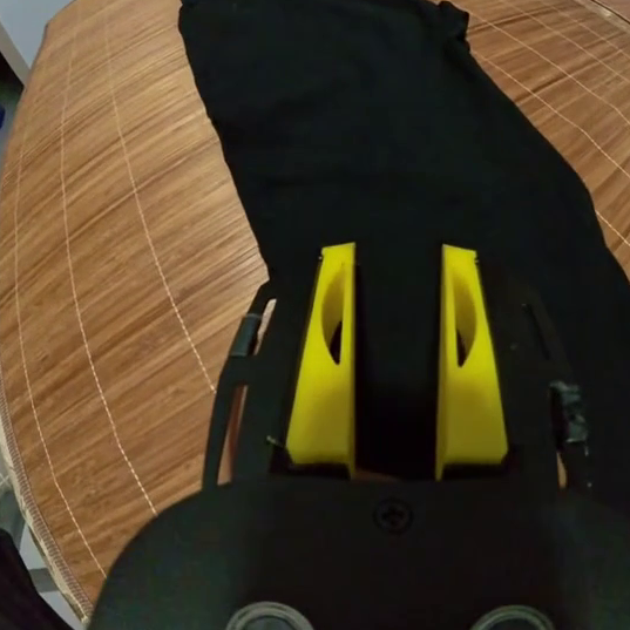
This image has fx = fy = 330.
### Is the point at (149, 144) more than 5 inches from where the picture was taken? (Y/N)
Y.

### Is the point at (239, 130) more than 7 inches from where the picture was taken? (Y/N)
Y.

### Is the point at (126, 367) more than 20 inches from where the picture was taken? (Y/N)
N.

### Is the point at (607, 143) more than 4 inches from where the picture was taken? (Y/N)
Y.

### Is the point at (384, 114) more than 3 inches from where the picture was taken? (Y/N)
Y.

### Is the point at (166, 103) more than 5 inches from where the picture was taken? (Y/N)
Y.

